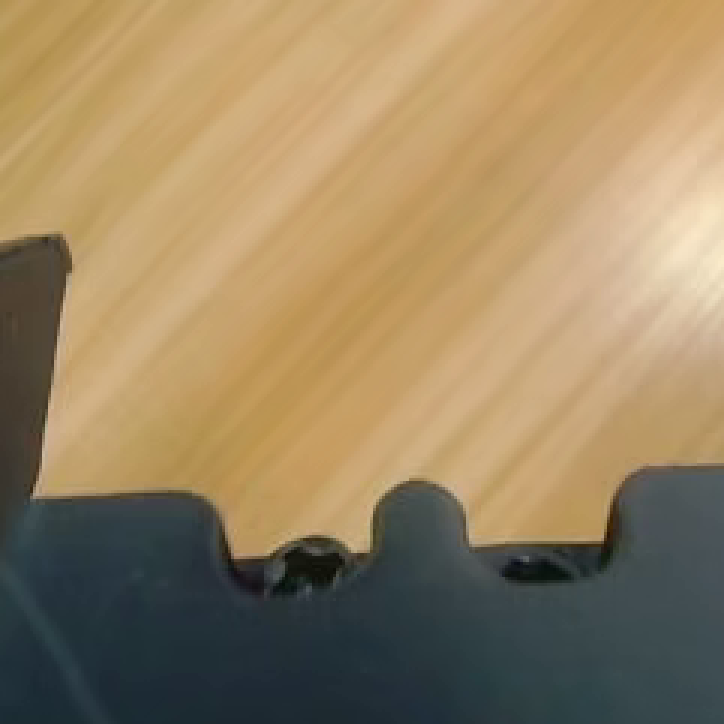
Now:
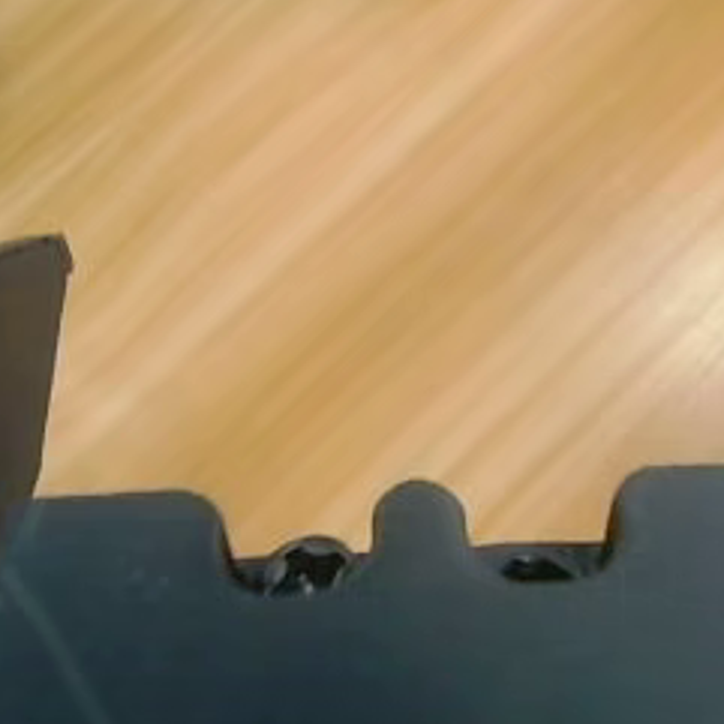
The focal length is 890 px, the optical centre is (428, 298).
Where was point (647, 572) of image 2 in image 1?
on the gripper
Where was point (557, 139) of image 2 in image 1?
[510, 121]
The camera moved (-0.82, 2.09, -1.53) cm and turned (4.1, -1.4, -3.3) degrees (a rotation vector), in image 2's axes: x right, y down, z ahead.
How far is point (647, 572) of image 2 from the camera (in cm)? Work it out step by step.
Match in image 1: it moves with the camera, so can't triangulate
Estimated depth: about 5.3 cm
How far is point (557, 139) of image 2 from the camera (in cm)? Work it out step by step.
Match in image 1: (510, 121)
Lens distortion: small
Without the rotation = (510, 121) rotated by (-4.1, 1.4, 3.3) degrees = (539, 192)
Disparity in y = 192 - 139 = 53 px
Pixels from centre = 192 - 298 = -106 px
Depth = (focal length * move down - pixels from centre * move ahead) / disparity = (890 * 2.09 - (-106) * (-1.53)) / 53 = (1860.1 - 162.18) / 53 = 1697.92 / 53 = 32.0 cm
